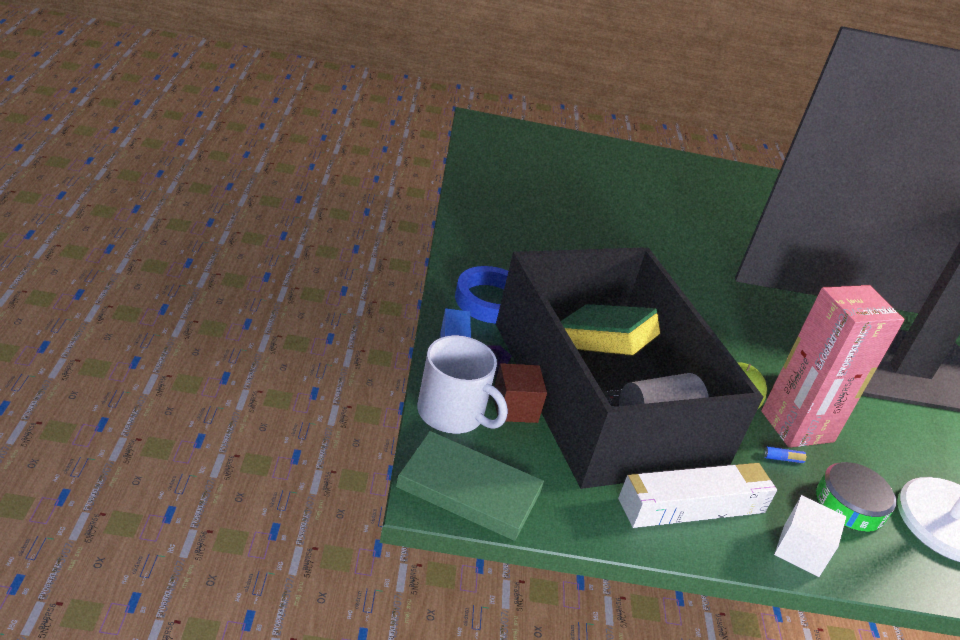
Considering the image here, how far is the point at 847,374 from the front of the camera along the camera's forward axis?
1152mm

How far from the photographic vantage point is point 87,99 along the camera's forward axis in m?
3.128

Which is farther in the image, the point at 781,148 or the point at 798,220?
the point at 781,148

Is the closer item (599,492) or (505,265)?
(599,492)

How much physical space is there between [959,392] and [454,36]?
8.798 feet

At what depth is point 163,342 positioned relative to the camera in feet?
7.469

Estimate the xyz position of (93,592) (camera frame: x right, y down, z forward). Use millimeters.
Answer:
(-695, 490, 1723)

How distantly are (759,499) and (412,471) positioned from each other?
39.8cm

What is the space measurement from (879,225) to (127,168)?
2258 mm

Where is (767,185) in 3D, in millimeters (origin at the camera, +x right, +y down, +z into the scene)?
(541, -253, 1802)

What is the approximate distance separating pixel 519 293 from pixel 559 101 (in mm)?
2714

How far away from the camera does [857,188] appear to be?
1.225 meters

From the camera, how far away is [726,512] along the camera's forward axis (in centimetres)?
109.1

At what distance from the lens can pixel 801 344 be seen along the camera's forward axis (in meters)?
1.180

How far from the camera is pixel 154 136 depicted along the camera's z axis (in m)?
3.020

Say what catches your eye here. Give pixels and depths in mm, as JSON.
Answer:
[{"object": "box", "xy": [470, 485], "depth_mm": 1036}, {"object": "sponge", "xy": [612, 328], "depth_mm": 1176}]

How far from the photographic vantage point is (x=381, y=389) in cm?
228.6

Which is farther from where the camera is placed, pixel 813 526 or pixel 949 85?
pixel 949 85
